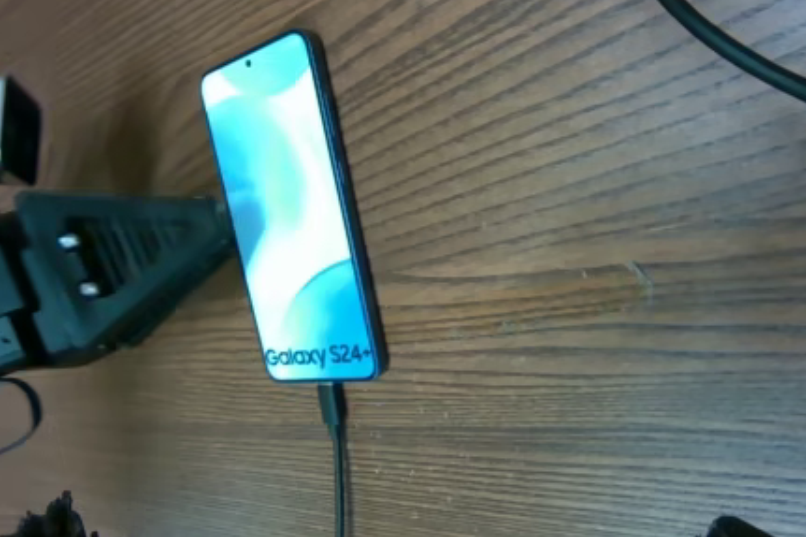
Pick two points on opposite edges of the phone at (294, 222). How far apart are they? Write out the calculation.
Real size ~ 15.8 cm
Endpoints: (256, 47), (330, 381)
Size in the image = sqrt((330 - 256)**2 + (381 - 47)**2) = 342 px
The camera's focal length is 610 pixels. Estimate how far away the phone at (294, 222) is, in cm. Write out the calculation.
Depth = focal length * real size / size in the image = 610 * 15.8 / 342 = 28.2 cm
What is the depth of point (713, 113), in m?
0.193
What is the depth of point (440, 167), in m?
0.248
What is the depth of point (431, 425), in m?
0.283
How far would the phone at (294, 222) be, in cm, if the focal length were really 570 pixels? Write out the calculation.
Depth = focal length * real size / size in the image = 570 * 15.8 / 342 = 26.3 cm
